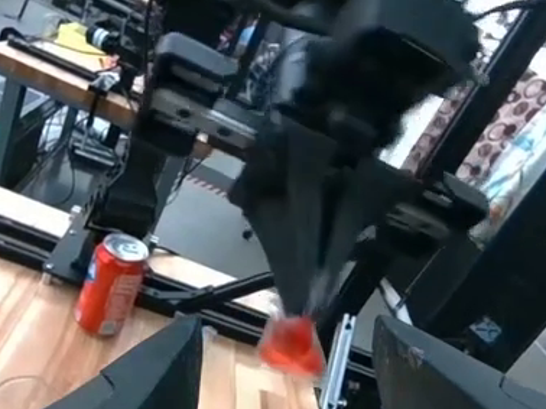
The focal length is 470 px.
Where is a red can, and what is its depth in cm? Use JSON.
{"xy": [110, 289], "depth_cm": 56.3}
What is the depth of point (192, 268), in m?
0.844
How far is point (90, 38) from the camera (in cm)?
138.4
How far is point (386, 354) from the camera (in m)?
0.096
